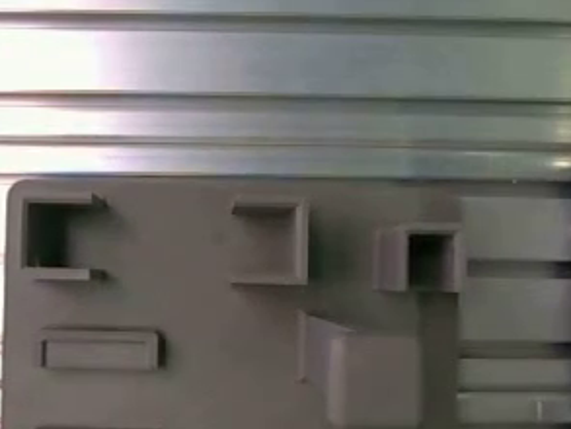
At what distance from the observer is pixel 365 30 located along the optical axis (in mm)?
391

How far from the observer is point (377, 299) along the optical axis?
37.5 cm

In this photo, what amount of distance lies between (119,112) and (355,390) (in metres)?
0.206

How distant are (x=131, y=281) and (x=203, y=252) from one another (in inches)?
1.47

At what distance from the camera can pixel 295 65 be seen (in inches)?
15.20

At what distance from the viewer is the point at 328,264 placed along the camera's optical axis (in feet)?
1.226

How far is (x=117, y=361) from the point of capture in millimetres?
351

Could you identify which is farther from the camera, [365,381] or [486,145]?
[486,145]

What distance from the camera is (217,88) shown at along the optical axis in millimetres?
381

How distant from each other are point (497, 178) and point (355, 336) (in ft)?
0.613

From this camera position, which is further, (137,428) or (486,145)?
(486,145)

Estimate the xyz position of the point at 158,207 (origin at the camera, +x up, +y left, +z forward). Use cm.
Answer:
(0.3, 6.1, 36.8)

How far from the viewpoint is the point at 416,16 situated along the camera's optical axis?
394mm

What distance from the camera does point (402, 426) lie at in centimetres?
23.2

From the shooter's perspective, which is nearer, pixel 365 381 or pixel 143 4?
pixel 365 381

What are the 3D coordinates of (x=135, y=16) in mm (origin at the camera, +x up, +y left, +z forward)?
(98, 75, 381)

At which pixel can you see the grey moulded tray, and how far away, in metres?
[236,344], 0.366 metres

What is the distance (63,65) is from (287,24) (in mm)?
112
